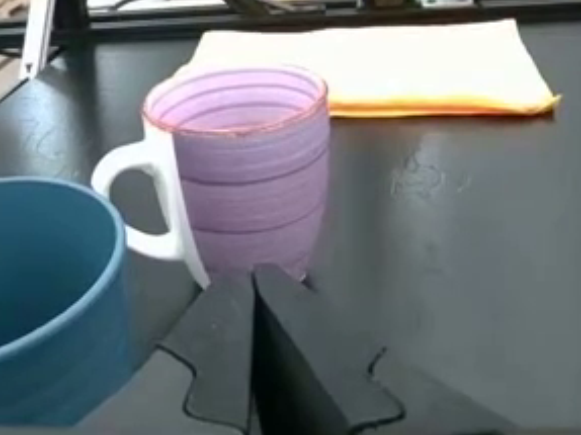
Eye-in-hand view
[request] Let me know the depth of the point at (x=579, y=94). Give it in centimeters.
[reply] 52.5 cm.
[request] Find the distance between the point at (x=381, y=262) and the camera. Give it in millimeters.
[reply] 359 mm.
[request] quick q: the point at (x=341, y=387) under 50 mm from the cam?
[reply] No.
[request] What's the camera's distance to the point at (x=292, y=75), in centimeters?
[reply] 31.7 cm.
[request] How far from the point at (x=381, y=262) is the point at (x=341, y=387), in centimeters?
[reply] 29.4 cm.
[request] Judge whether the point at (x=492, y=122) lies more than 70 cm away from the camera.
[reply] No.
